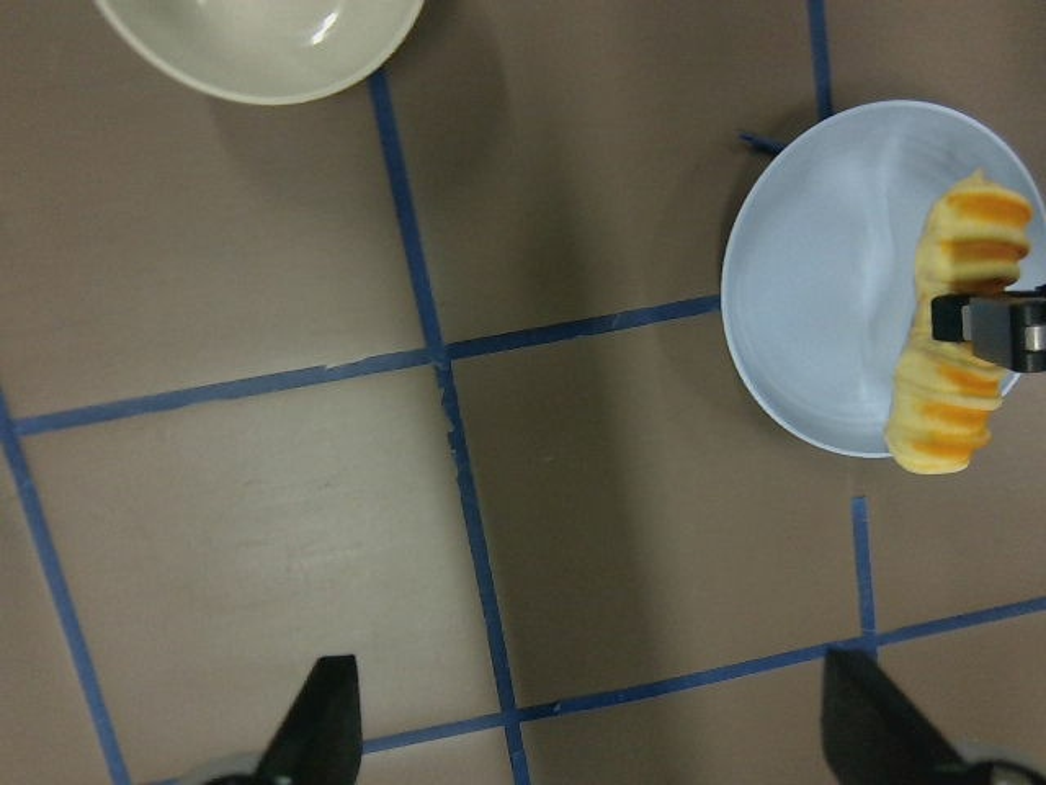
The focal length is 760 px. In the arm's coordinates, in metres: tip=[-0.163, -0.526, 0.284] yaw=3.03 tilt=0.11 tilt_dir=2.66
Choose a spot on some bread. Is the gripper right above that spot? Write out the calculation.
Bread: at (971, 249)
Spot straight below the gripper: (500, 419)
Offset right in the image: about 0.215 m
Offset up in the image: about 0.091 m
Image right, in the arm's axes = (cos(yaw), sin(yaw)) = (cos(3.03), sin(3.03)) = (-0.994, 0.111)
Image up, in the arm's axes = (-sin(yaw), cos(yaw)) = (-0.111, -0.994)
Move = offset right * image right + offset up * image up = 0.215 * (-0.994, 0.111) + 0.091 * (-0.111, -0.994) = (-0.224, -0.067) m
Target = tip + move = (-0.163, -0.526) + (-0.224, -0.067) = (-0.387, -0.593) m
Distance to move = sqrt((-0.224)^2 + (-0.067)^2) = 0.234 m
Lined up (within 0.02 m)? 0.234 >= 0.02, so no
